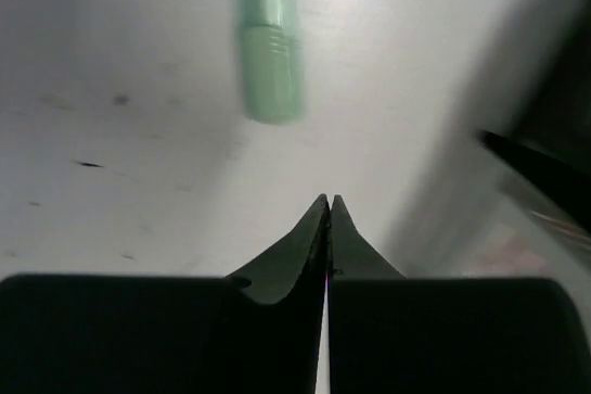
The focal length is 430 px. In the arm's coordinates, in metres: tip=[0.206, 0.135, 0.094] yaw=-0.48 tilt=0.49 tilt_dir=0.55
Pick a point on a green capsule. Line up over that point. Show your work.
Green capsule: pixel (266, 9)
Spot straight below the gripper: (293, 117)
Gap right in the picture ≈ -0.010 m
Gap up in the picture ≈ 0.054 m
Picture right, in the arm's axes = (cos(yaw), sin(yaw)) = (cos(-0.48), sin(-0.48)) = (0.887, -0.462)
Picture up, in the arm's axes = (-sin(yaw), cos(yaw)) = (0.462, 0.887)
Move = gap right × picture right + gap up × picture up = -0.010 × (0.887, -0.462) + 0.054 × (0.462, 0.887) = (0.016, 0.053) m
Target = tip + move = (0.206, 0.135) + (0.016, 0.053) = (0.222, 0.188) m
Distance to move = √(0.016² + 0.053²) = 0.055 m
Lined up already (within 0.02 m)? 0.055 ≥ 0.02, so no
